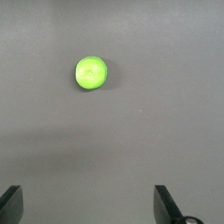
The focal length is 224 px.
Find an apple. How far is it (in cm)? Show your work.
Pixel: (92, 73)
Opposite edges: (91, 56), (91, 89)
Apparent span = 89 - 56 = 33 px
Actual span ≈ 7.3 cm
Depth = focal length · actual span / apparent span = 224 · 7.3 / 33 = 49.6 cm
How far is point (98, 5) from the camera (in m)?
0.52
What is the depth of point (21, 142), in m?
0.60
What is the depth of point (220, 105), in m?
0.56
